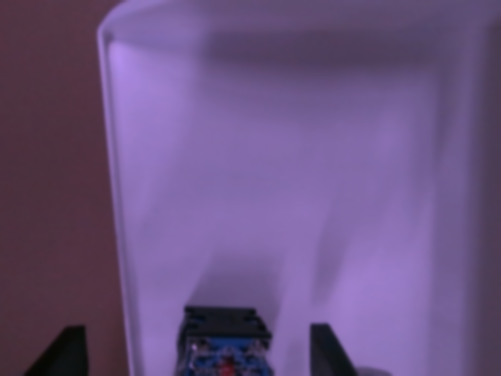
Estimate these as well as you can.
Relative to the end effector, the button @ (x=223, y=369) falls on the right.
